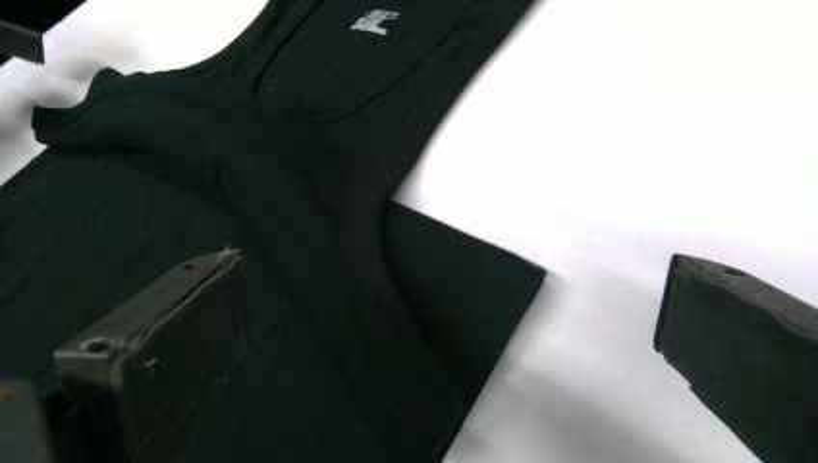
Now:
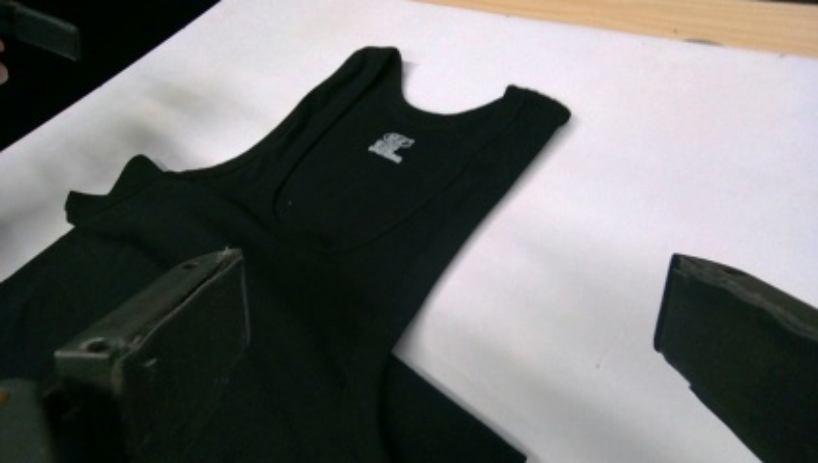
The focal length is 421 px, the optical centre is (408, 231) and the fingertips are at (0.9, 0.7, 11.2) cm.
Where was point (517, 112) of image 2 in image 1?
out of view
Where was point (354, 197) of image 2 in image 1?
[338, 72]
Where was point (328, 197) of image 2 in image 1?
[312, 76]
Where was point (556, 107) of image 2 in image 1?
out of view
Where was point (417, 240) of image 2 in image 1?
[410, 97]
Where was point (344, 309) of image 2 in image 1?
[336, 168]
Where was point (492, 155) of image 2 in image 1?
[485, 6]
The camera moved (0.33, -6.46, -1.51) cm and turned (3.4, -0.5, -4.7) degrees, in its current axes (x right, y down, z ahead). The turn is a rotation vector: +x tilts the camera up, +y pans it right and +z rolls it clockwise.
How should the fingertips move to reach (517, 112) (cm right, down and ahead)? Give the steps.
Same point in image 1: out of view, so can't triangulate
Depth ~ 28.8 cm
Right of the camera = (x - centre x) * depth / focal length = (517 - 408) * 28.8 / 421 = 7.5 cm
Down from the camera = (y - centre y) * depth / focal length = (112 - 231) * 28.8 / 421 = -8.1 cm
Offset = (right, down, depth) - fingertips = (7.5, -8.1, 28.8) - (0.9, 0.7, 11.2) = (6.6, -8.8, 17.6) cm
Between the fingers? no
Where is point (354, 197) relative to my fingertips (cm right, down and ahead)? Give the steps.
Same point in image 1: (338, 72)
Lens distortion: small
With the camera's turn undone = (338, 72) rotated by (-3.4, 0.5, 4.7) degrees = (355, 95)
Disparity in y = 95 - 197 = -102 px
Pixels from centre = 95 - 231 = -136 px
Depth = (focal length * move down - pixels from centre * move ahead) / disparity = (421 * (-6.46) - (-136) * (-1.51)) / (-102) = (-2719.66 - 205.36) / (-102) = -2925.02 / (-102) = 28.7 cm
Right of the camera = (x - centre x) * depth / focal length = (354 - 408) * 28.7 / 421 = -3.7 cm
Down from the camera = (y - centre y) * depth / focal length = (197 - 231) * 28.7 / 421 = -2.3 cm
Offset = (right, down, depth) - fingertips = (-3.7, -2.3, 28.7) - (0.9, 0.7, 11.2) = (-4.6, -3.0, 17.5) cm
Between the fingers? no
